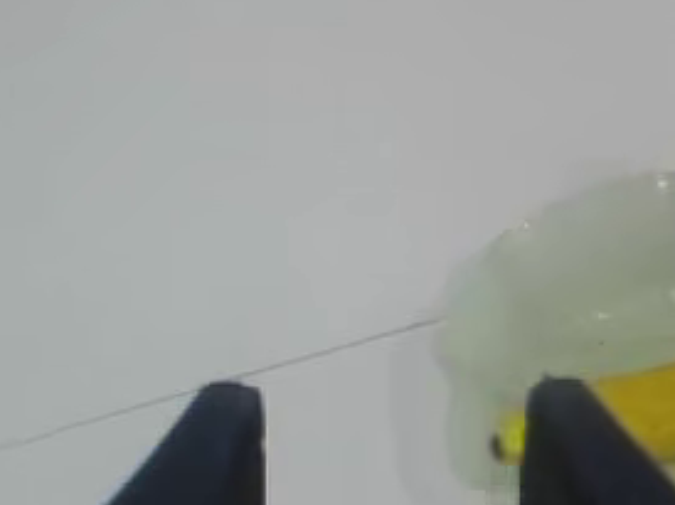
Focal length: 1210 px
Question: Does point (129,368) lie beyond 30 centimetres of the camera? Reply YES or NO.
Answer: YES

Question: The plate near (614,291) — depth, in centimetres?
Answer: approximately 60.2 centimetres

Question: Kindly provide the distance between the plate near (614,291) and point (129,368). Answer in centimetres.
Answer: approximately 26.2 centimetres

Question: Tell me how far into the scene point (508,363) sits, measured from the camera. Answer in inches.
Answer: approximately 22.9 inches

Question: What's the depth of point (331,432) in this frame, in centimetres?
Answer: approximately 61.0 centimetres

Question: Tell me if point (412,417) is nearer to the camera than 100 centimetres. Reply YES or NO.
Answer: YES

